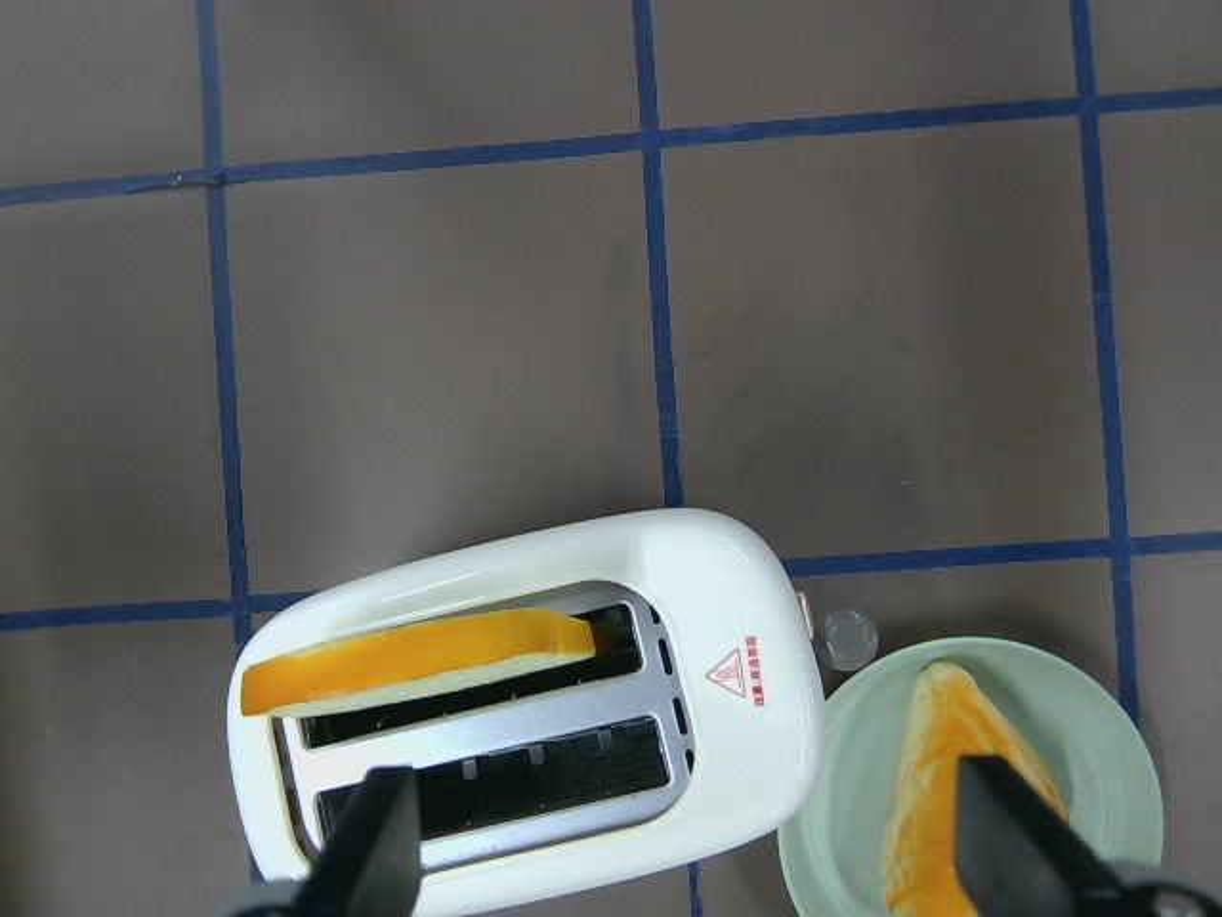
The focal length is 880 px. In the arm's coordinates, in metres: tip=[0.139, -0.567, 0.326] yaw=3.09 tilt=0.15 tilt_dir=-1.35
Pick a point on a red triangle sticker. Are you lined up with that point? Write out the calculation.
Red triangle sticker: at (728, 673)
Where the gripper would land: (668, 641)
Error right in the image ≈ 0.022 m
Error up in the image ≈ -0.012 m
Image right, in the arm's axes = (cos(yaw), sin(yaw)) = (cos(3.09), sin(3.09)) = (-0.999, 0.052)
Image up, in the arm's axes = (-sin(yaw), cos(yaw)) = (-0.052, -0.999)
Move = error right × image right + error up × image up = 0.022 × (-0.999, 0.052) + (-0.012) × (-0.052, -0.999) = (-0.021, 0.013) m
Target = tip + move = (0.139, -0.567) + (-0.021, 0.013) = (0.118, -0.554) m
Length of the move = √((-0.021)² + 0.013²) = 0.025 m
Lined up (within 0.02 m)? 0.025 ≥ 0.02, so no
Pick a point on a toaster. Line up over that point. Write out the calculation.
Toaster: at (652, 755)
Where the gripper would land: (668, 641)
Error right in the image ≈ -0.007 m
Error up in the image ≈ -0.045 m
Image right, in the arm's axes = (cos(yaw), sin(yaw)) = (cos(3.09), sin(3.09)) = (-0.999, 0.052)
Image up, in the arm's axes = (-sin(yaw), cos(yaw)) = (-0.052, -0.999)
Move = error right × image right + error up × image up = -0.007 × (-0.999, 0.052) + (-0.045) × (-0.052, -0.999) = (0.009, 0.045) m
Target = tip + move = (0.139, -0.567) + (0.009, 0.045) = (0.148, -0.522) m
Length of the move = √(0.009² + 0.045²) = 0.046 m
Lined up to begin with (within 0.02 m)? 0.046 ≥ 0.02, so no
